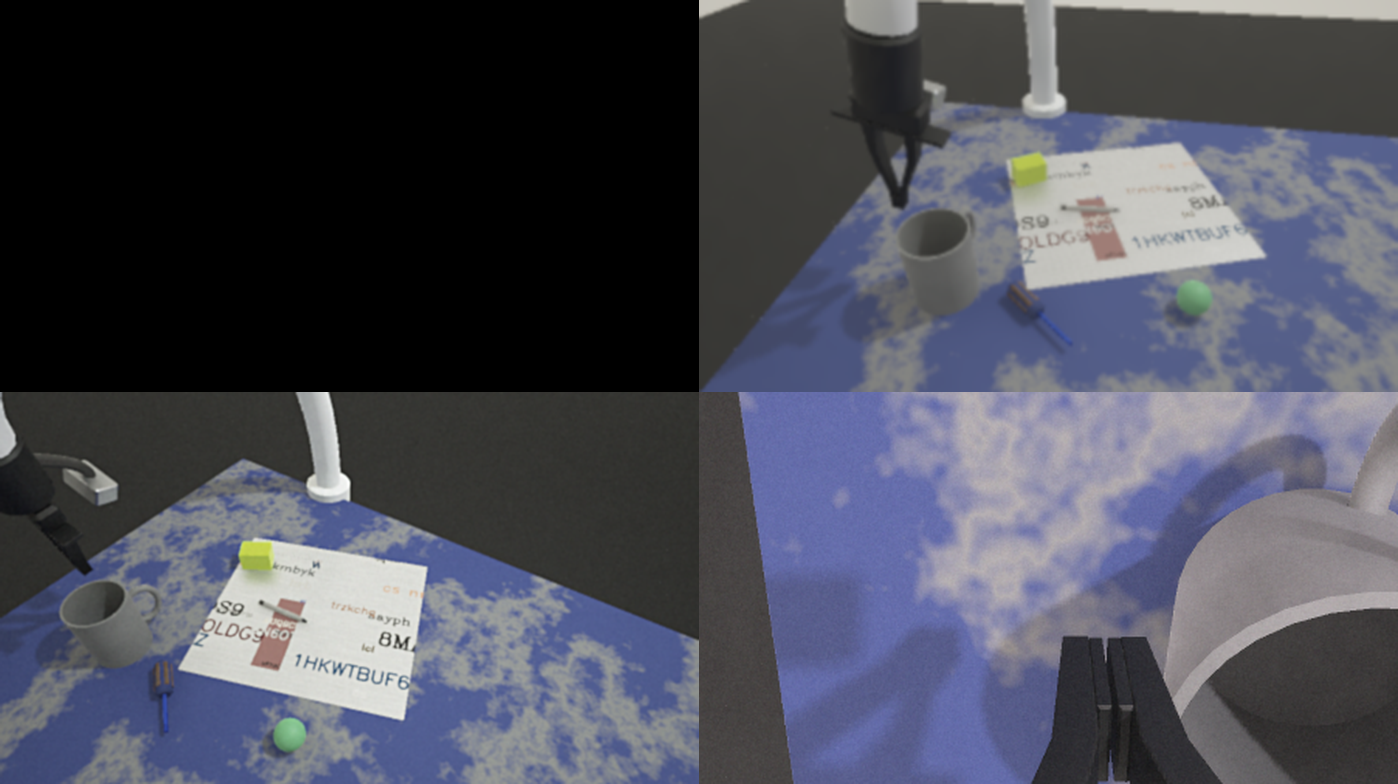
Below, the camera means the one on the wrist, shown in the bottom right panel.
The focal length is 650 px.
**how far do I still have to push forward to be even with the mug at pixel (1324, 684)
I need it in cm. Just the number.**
8.4

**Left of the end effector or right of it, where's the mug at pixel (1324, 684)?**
right

